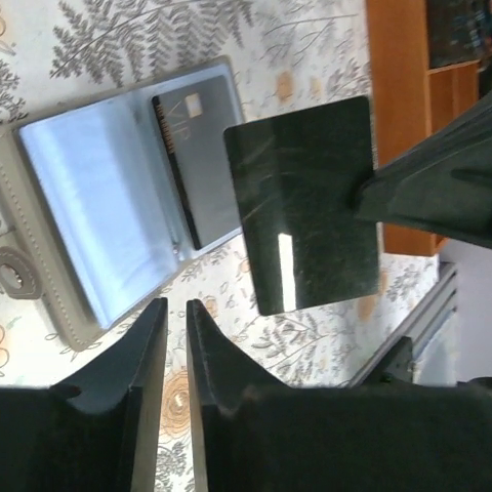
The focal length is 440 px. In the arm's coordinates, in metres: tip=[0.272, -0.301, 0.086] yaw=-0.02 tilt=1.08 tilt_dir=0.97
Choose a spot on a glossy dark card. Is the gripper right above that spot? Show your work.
Glossy dark card: pixel (300, 153)
Going straight down, the gripper lands at: (77, 289)
Gap right in the picture ~ 0.043 m
Gap up in the picture ~ 0.054 m
Picture right, in the arm's axes = (cos(yaw), sin(yaw)) = (cos(-0.02), sin(-0.02)) = (1.000, -0.020)
Picture up, in the arm's axes = (-sin(yaw), cos(yaw)) = (0.020, 1.000)
Move = gap right * picture right + gap up * picture up = 0.043 * (1.000, -0.020) + 0.054 * (0.020, 1.000) = (0.044, 0.053) m
Goal = tip + move = (0.272, -0.301) + (0.044, 0.053) = (0.316, -0.248) m
Length of the move = sqrt(0.044**2 + 0.053**2) = 0.069 m
Lined up (within 0.02 m)? 0.069 >= 0.02, so no
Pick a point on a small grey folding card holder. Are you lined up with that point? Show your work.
Small grey folding card holder: pixel (110, 168)
Going straight down, the gripper lands at: (77, 289)
Gap right in the picture ~ 0.018 m
Gap up in the picture ~ 0.053 m
Picture right, in the arm's axes = (cos(yaw), sin(yaw)) = (cos(-0.02), sin(-0.02)) = (1.000, -0.020)
Picture up, in the arm's axes = (-sin(yaw), cos(yaw)) = (0.020, 1.000)
Move = gap right * picture right + gap up * picture up = 0.018 * (1.000, -0.020) + 0.053 * (0.020, 1.000) = (0.019, 0.053) m
Goal = tip + move = (0.272, -0.301) + (0.019, 0.053) = (0.291, -0.248) m
Length of the move = sqrt(0.019**2 + 0.053**2) = 0.056 m
Lined up (within 0.02 m)? 0.056 >= 0.02, so no
